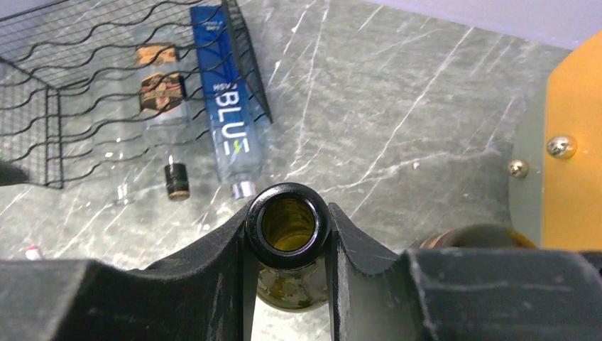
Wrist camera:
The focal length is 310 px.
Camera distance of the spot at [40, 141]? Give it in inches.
20.9 in
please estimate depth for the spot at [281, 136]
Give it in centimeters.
47.9 cm
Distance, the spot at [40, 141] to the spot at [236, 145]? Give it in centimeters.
39.7 cm
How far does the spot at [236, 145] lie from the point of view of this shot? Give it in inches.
15.7 in
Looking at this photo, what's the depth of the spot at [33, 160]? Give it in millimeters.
523 mm
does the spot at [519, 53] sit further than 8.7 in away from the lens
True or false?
True
